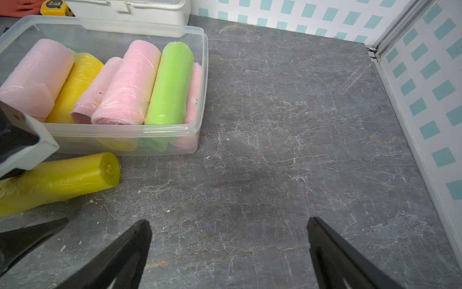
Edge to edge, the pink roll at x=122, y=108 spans 5.5 cm.
